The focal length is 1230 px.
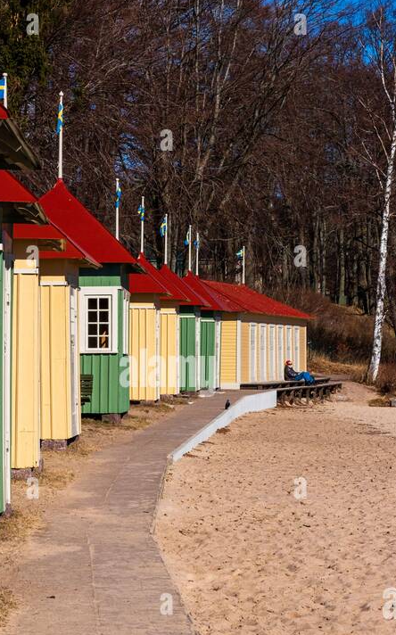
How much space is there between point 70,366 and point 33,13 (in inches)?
426

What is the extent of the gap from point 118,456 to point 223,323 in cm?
2297

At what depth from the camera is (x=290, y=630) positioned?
336 inches

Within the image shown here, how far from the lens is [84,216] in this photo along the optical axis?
2220 centimetres

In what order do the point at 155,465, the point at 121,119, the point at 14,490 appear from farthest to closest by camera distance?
the point at 121,119 → the point at 155,465 → the point at 14,490

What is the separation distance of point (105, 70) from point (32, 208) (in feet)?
67.3

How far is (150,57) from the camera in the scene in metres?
36.4

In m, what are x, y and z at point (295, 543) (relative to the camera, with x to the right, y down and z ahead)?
(0.98, 2.25, 12.15)

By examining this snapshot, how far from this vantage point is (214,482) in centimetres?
1693

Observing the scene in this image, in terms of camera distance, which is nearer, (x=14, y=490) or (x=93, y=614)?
(x=93, y=614)

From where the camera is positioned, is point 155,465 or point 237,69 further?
point 237,69

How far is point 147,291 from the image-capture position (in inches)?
1064

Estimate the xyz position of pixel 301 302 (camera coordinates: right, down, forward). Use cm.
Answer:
(477, -67, 5730)

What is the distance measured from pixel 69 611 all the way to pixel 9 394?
133 inches

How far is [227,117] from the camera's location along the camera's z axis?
46395 millimetres

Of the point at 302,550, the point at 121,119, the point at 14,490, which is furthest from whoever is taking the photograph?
the point at 121,119

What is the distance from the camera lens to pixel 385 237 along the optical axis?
40.7 metres

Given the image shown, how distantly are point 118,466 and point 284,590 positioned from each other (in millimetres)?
7032

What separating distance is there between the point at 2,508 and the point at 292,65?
122ft

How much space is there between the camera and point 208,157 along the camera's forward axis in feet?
149

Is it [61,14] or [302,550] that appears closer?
[302,550]

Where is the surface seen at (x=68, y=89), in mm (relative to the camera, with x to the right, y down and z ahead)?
(-3020, -5276, 29004)

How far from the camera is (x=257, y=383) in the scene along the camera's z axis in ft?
142
